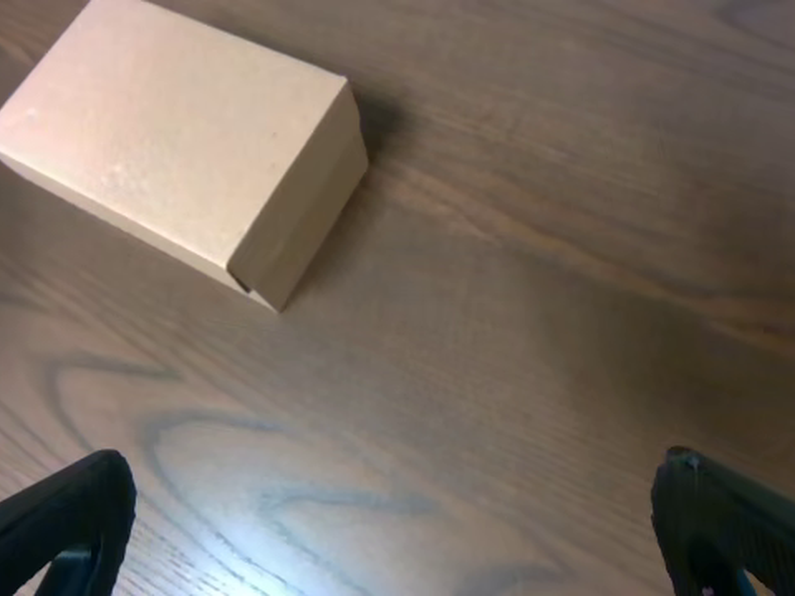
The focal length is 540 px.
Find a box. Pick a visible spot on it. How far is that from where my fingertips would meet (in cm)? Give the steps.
Where the fingertips would meet: at (386, 493), depth ≈ 9.5 cm
Box: at (181, 129), depth ≈ 31.4 cm
Forward = object depth - fingertip depth = 31.4 - 9.5 = 21.9 cm
Right of the fingertips ≈ -12.1 cm
Down from the fingertips ≈ -13.2 cm
Distance = √(forward² + right² + down²) = √(21.9² + (-12.1)² + (-13.2)²) = 28.3 cm
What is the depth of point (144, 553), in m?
0.34
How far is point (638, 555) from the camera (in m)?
0.31
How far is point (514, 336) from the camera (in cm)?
35.9
